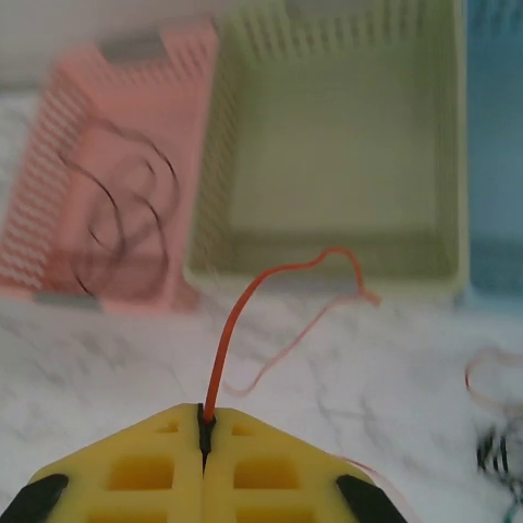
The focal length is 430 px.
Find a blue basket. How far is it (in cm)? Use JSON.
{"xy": [508, 29], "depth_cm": 38.7}
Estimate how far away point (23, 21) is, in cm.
53.6
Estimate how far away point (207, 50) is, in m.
0.443
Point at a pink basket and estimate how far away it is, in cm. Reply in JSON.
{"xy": [96, 228], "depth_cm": 50.6}
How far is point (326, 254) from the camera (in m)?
0.396
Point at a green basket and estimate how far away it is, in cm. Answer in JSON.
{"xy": [336, 146], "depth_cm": 42.9}
